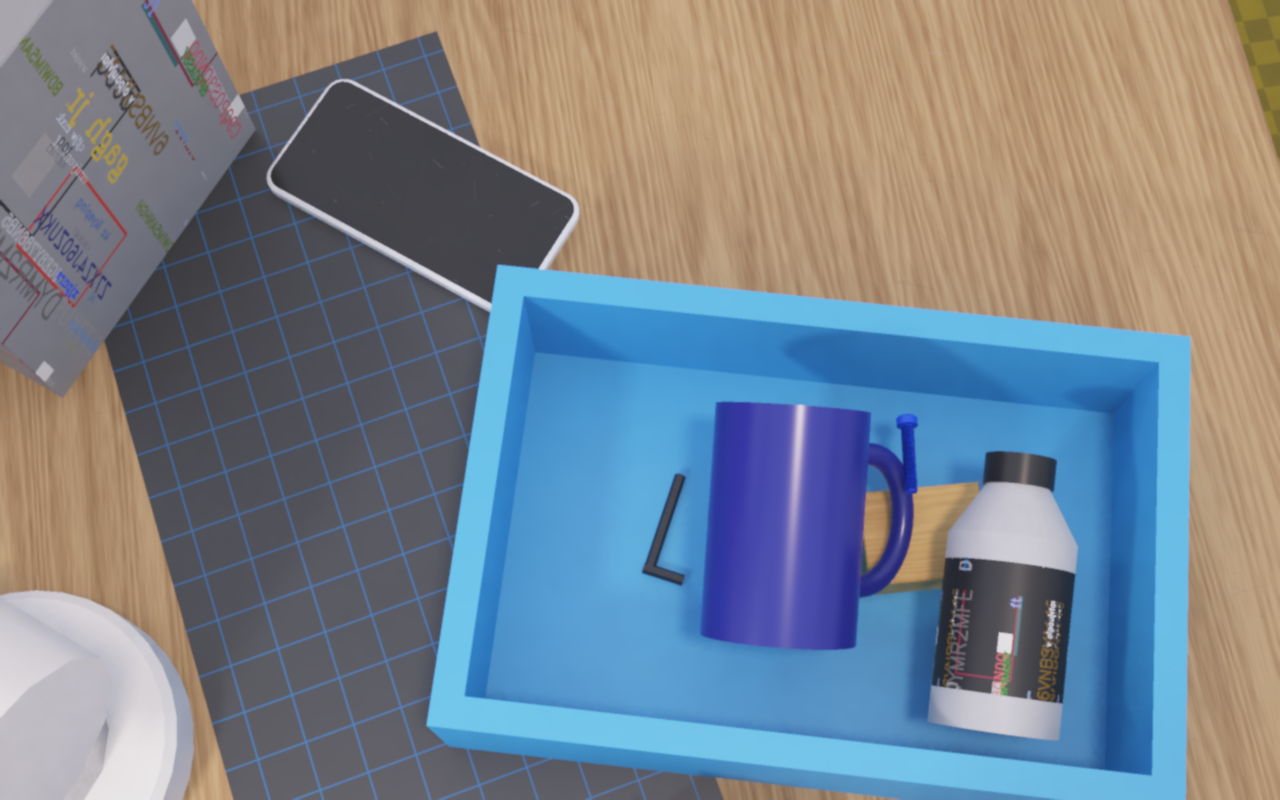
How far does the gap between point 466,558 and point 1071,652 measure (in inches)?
10.81

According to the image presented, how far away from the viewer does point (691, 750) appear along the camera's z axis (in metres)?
0.645

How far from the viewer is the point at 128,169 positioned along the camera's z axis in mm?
724

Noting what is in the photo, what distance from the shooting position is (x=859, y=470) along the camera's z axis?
66.4 centimetres

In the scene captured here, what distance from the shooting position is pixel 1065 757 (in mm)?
713

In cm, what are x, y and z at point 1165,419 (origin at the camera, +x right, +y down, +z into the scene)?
(22.1, 0.8, 68.6)

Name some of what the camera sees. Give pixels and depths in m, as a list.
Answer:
- phone (419, 192): 0.795 m
- hex key (662, 534): 0.741 m

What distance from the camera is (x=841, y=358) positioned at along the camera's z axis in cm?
73.4

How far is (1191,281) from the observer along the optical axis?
786 mm

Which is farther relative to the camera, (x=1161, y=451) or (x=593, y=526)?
(x=593, y=526)

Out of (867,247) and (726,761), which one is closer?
(726,761)

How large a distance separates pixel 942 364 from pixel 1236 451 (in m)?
0.152

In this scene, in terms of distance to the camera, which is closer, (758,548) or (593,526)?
(758,548)

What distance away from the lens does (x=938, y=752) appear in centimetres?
64.4

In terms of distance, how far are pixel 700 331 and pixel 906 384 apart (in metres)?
0.106

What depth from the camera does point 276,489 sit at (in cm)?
75.8

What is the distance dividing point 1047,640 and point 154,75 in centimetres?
44.7

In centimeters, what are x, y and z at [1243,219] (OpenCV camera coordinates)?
(29.5, -8.8, 79.6)
